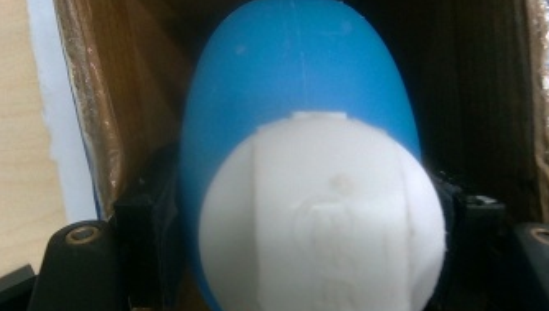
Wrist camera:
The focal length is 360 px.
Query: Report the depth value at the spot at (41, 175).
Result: 262 mm.
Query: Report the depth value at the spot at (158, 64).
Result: 103 mm.
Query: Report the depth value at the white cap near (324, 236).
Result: 57 mm.
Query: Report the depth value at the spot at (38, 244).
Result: 268 mm.
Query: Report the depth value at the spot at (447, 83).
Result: 103 mm.
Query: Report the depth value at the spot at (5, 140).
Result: 264 mm.
